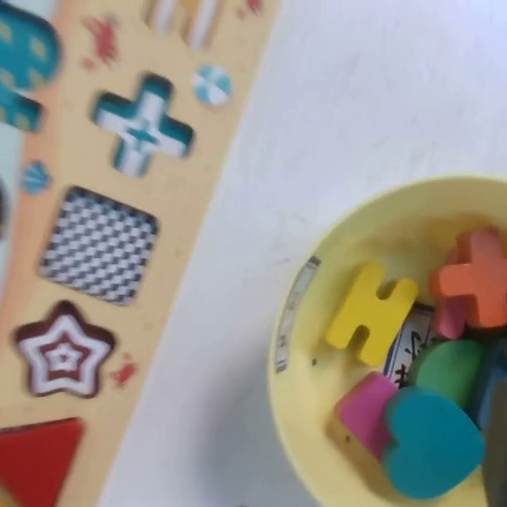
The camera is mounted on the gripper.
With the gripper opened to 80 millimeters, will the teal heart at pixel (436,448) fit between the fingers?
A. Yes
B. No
A.
